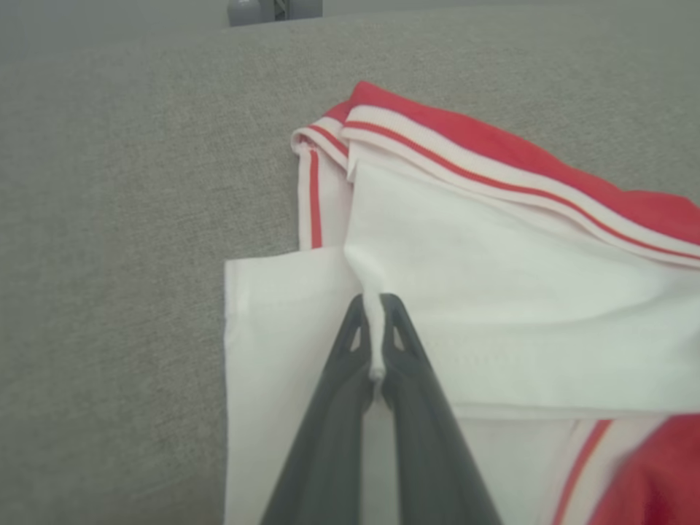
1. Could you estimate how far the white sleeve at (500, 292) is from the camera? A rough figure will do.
5 in
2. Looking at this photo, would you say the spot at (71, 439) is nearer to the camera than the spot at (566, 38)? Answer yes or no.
Yes
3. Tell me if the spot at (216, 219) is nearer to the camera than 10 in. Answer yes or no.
Yes
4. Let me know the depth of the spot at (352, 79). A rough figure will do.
7 in
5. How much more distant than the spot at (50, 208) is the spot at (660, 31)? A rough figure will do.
6 in
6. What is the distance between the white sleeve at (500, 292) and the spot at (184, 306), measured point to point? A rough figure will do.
4 in
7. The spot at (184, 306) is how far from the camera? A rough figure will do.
5 in
